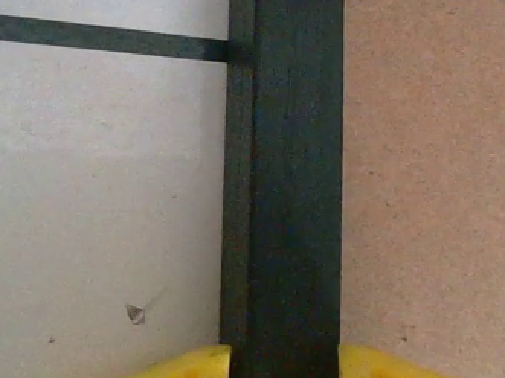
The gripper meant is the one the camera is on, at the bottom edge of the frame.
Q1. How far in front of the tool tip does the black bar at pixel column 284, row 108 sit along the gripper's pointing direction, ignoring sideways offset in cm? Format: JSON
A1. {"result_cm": 1.4}

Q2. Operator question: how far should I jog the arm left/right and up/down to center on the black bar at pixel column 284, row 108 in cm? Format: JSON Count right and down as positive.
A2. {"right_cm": 0.0, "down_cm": -3.9}

